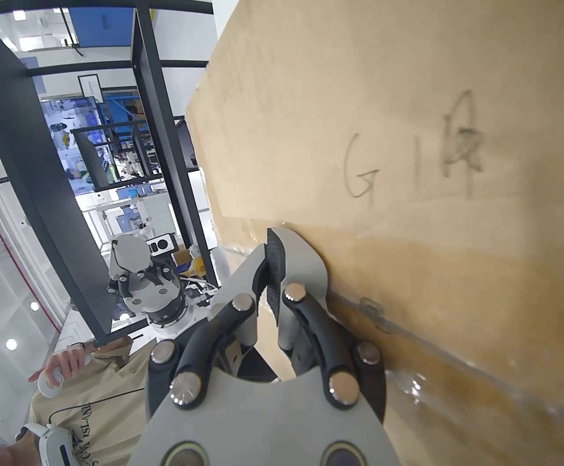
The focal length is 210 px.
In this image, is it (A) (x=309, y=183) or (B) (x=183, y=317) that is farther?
(B) (x=183, y=317)

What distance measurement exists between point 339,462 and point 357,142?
0.261 ft

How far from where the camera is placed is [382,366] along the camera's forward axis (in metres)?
0.064

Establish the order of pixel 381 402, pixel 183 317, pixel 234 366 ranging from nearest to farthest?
pixel 381 402
pixel 234 366
pixel 183 317

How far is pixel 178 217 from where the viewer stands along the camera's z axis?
81.0 centimetres

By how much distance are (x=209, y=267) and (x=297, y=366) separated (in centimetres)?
56.4

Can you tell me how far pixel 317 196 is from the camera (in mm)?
86

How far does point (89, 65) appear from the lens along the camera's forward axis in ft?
1.943

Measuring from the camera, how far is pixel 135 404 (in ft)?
1.725

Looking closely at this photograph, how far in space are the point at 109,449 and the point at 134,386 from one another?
0.487 ft

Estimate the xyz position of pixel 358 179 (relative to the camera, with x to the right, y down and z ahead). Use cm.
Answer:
(2.5, -1.6, 6.8)

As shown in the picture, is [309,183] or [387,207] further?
[309,183]

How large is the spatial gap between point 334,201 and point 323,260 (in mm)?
30

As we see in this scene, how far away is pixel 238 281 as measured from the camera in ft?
0.317

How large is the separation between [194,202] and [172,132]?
0.176m

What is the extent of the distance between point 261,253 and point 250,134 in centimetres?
6.2

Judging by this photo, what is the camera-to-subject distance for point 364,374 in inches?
2.45

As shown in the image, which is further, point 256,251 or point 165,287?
point 165,287

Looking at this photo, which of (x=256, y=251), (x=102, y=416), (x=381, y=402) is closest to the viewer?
(x=381, y=402)

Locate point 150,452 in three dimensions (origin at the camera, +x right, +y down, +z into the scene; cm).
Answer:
(-2.8, 4.8, 4.2)

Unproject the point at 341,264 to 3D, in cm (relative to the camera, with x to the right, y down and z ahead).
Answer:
(2.5, 1.5, 8.9)

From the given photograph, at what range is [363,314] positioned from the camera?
0.285ft

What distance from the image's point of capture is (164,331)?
1.113ft
